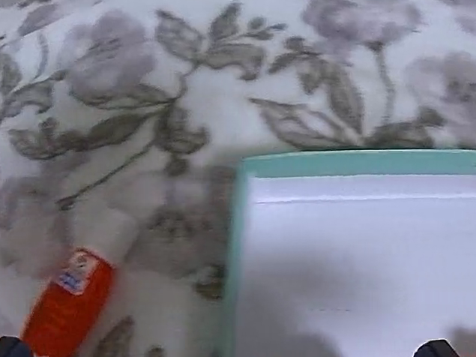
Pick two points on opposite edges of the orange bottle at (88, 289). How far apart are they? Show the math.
Actual size ≈ 2.3 cm
Edges: (60, 272), (106, 300)
Size in pixels = √((106 − 60)² + (300 − 272)²) = 54 px
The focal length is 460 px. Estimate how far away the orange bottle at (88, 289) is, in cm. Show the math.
Distance from the camera = focal length × actual size ÷ size in pixels = 460 × 2.3 ÷ 54 = 19.6 cm
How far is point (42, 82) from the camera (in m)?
0.270
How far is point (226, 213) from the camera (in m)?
0.209
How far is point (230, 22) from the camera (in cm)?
26.1
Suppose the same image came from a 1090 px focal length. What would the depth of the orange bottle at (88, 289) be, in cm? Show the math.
Distance from the camera = focal length × actual size ÷ size in pixels = 1090 × 2.3 ÷ 54 = 46.4 cm
